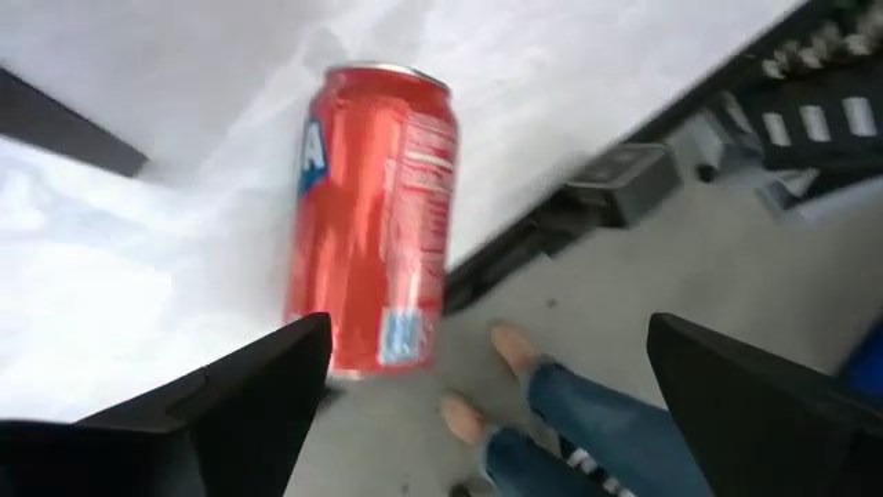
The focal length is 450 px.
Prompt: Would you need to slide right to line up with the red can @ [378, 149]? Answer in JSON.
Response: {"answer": false}

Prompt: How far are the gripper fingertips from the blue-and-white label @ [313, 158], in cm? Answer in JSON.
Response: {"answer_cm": 9.9}

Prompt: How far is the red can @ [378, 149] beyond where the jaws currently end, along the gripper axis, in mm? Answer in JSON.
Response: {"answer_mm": 67}

